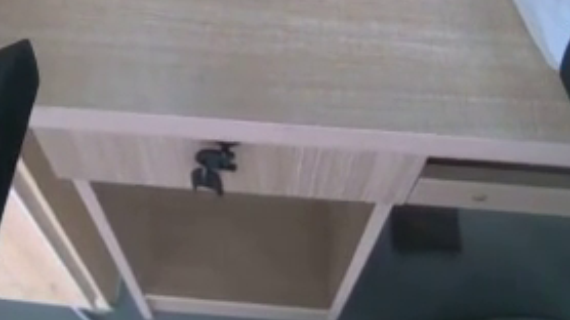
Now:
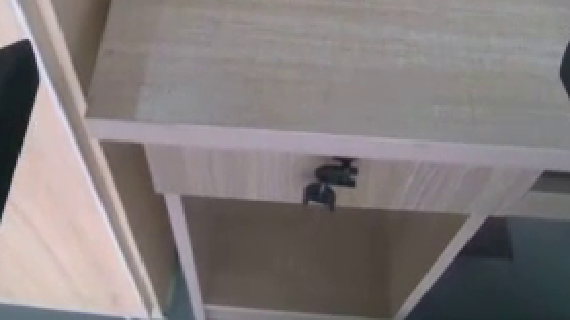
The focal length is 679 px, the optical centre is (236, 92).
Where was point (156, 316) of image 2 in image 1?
[102, 307]
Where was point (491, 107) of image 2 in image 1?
[363, 91]
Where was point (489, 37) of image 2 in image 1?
[370, 23]
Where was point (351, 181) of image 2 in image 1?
[232, 165]
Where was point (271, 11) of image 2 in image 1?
out of view
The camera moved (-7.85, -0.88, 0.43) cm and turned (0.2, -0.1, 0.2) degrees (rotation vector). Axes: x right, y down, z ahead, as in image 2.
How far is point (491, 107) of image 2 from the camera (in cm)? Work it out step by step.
Same point in image 1: (363, 91)
Lens distortion: small
Corrected for the turn = (363, 91) rotated by (-0.2, 0.1, -0.2) degrees = (364, 93)
Parallax in x = 364 − 491 = -127 px
Pixels from centre = 364 − 236 = 128 px
Depth = (focal length × move right − pixels from centre × move ahead) ÷ parallax = (679 × (-7.85) − 128 × 0.43) ÷ (-127) = (-5330.15 − 55.04) ÷ (-127) = -5385.19 ÷ (-127) = 42.4 cm
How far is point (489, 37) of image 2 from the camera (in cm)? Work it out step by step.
Same point in image 1: (370, 23)
Lens distortion: small
Corrected for the turn = (370, 23) rotated by (-0.2, 0.1, -0.2) degrees = (371, 25)
Parallax in x = 371 − 489 = -118 px
Pixels from centre = 371 − 236 = 135 px
Depth = (focal length × move right − pixels from centre × move ahead) ÷ parallax = (679 × (-7.85) − 135 × 0.43) ÷ (-118) = (-5330.15 − 58.05) ÷ (-118) = -5388.2 ÷ (-118) = 45.7 cm
